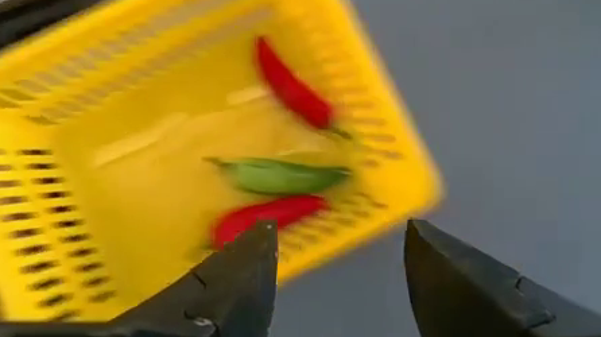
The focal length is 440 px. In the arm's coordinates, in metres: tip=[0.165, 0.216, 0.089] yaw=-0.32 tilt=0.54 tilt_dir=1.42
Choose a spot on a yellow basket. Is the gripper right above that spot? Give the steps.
Yellow basket: at (42, 209)
Spot straight below the gripper: (345, 241)
Error right in the image ~ -0.129 m
Error up in the image ~ 0.013 m
Image right, in the arm's axes = (cos(yaw), sin(yaw)) = (cos(-0.32), sin(-0.32)) = (0.949, -0.315)
Image up, in the arm's axes = (-sin(yaw), cos(yaw)) = (0.315, 0.949)
Move = error right * image right + error up * image up = -0.129 * (0.949, -0.315) + 0.013 * (0.315, 0.949) = (-0.118, 0.053) m
Goal = tip + move = (0.165, 0.216) + (-0.118, 0.053) = (0.047, 0.269) m
Distance to move = sqrt((-0.118)**2 + 0.053**2) = 0.129 m
Lined up (within 0.02 m)? 0.129 >= 0.02, so no
